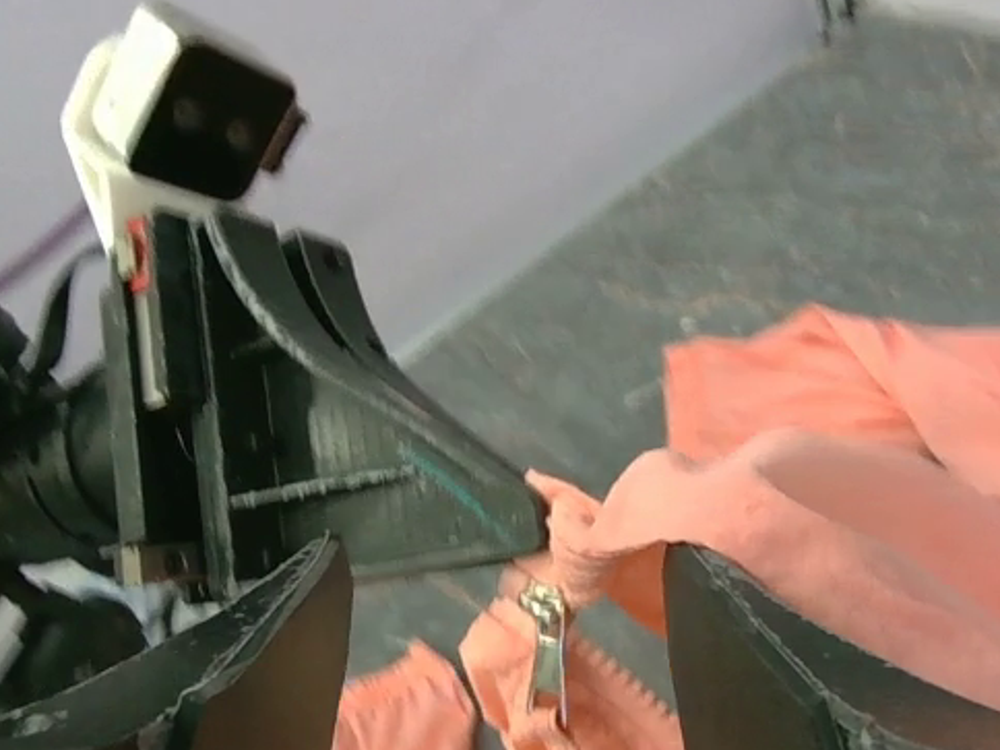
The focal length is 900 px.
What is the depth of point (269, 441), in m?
0.231
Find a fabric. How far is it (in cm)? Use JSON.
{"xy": [967, 422], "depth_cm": 41.2}
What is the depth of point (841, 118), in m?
0.669
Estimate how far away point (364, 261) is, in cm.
77.1
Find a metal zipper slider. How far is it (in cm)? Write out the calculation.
Location: (542, 598)
Edge pixels: (542, 582), (552, 708)
Apparent span = sqrt((552 - 542)^2 + (708 - 582)^2) = 126 px
Physical span: about 2.7 cm
Distance from the camera = focal length * physical span / apparent span = 900 * 2.7 / 126 = 19.3 cm
